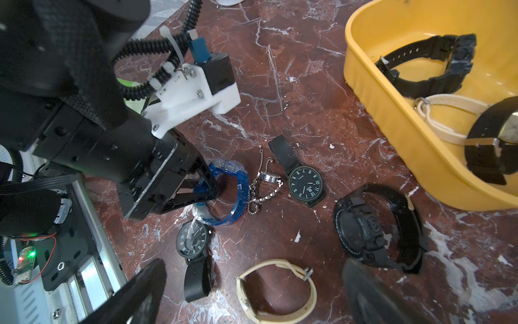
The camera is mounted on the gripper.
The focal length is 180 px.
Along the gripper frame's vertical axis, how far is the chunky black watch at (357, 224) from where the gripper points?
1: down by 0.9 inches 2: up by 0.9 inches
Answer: 1
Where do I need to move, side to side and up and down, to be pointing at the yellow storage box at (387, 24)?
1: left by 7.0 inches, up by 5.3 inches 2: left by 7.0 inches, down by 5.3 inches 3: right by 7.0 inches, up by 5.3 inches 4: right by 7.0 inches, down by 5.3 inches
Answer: 3
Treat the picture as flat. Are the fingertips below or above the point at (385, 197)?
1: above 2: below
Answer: 2
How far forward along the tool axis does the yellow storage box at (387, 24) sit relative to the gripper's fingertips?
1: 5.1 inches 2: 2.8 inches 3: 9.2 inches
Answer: 3
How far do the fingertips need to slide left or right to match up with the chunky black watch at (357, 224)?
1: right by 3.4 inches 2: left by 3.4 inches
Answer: 1
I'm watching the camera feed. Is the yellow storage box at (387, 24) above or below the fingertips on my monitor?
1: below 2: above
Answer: 2
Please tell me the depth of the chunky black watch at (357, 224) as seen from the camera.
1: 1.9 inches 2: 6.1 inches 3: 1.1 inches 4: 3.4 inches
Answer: 2
